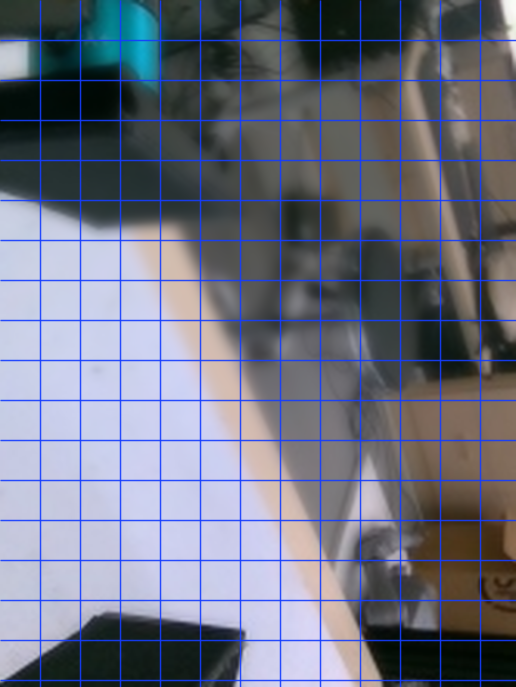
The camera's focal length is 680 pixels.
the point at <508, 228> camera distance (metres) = 2.01
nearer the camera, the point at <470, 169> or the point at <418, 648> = point at <418, 648>
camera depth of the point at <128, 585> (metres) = 0.41
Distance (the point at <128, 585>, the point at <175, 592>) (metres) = 0.05
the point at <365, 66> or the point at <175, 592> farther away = point at <365, 66>
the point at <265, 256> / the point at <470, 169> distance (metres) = 0.68
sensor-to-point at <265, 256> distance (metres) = 2.18
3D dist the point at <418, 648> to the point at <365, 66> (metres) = 1.40
